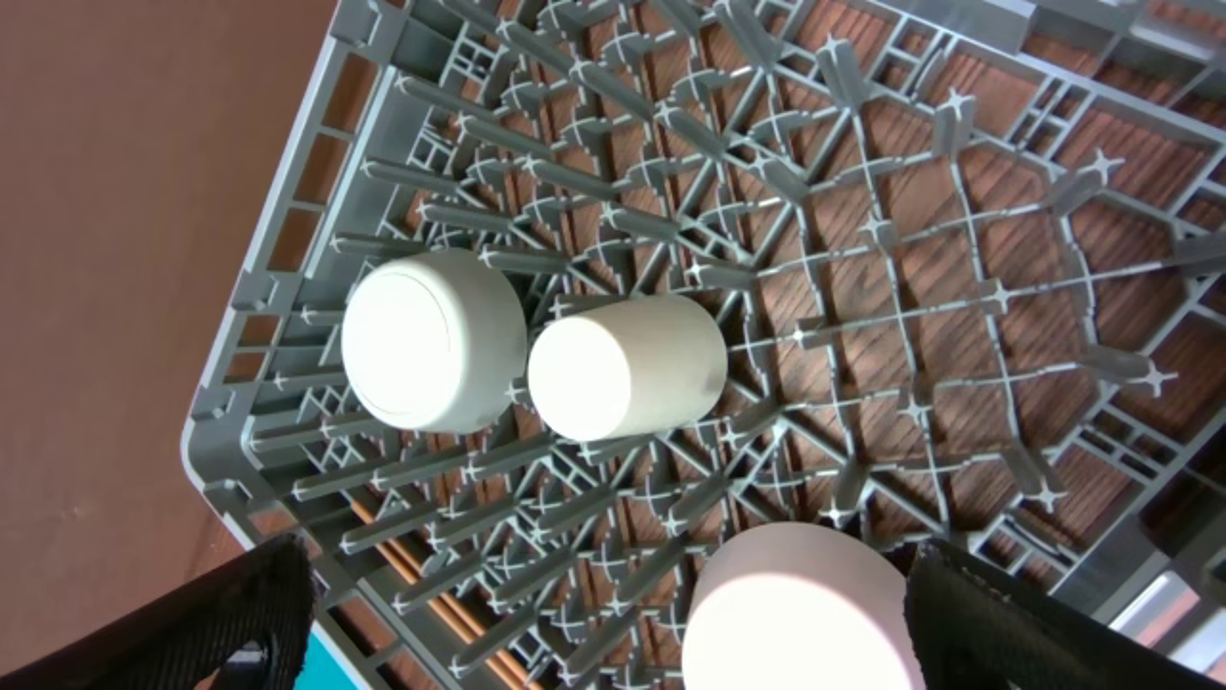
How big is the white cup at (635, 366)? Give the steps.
Real size: about 10.3 cm
Edges: (528, 382), (724, 354)
Size in pixels = sqrt((724 - 528)^2 + (382 - 354)^2) = 198 px
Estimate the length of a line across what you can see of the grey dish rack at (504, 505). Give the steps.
Real size: about 52.8 cm
Edges: (215, 344), (1159, 344)
Size in pixels = 1159 - 215 = 944 px
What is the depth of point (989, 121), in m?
0.289
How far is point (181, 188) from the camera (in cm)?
41.3
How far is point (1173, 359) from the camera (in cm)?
26.3
